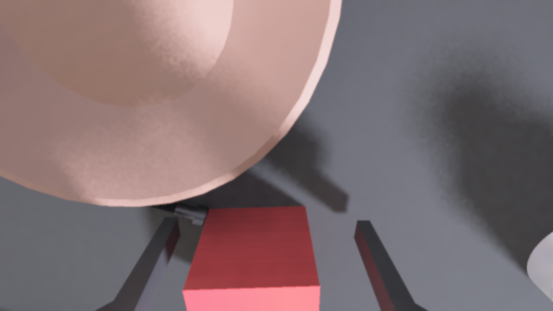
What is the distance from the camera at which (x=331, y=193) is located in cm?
13.4

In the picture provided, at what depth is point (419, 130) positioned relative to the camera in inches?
4.80

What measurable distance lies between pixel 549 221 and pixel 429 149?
80mm

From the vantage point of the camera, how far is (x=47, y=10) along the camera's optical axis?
9.7 centimetres

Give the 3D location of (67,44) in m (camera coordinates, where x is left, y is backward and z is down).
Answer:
(0.074, -0.102, -0.039)

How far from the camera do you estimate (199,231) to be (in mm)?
143

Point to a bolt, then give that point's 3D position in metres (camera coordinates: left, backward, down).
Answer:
[185, 211], at (0.041, -0.129, 0.025)

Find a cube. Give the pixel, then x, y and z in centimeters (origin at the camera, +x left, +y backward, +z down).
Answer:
(254, 262), at (0.8, -10.6, 3.9)

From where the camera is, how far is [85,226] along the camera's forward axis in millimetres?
141

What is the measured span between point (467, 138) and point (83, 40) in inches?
6.13

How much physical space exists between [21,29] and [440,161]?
0.560 feet

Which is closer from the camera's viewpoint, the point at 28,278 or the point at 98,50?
the point at 98,50

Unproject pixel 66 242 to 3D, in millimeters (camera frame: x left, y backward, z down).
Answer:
(106, -144, 44)

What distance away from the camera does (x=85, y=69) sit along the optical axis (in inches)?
4.15

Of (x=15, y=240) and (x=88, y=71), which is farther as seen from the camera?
(x=15, y=240)

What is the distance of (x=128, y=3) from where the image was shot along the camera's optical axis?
0.317ft

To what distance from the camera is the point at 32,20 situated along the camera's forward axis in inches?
3.87

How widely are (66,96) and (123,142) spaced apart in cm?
2.6

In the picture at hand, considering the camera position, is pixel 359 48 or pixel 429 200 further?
pixel 429 200
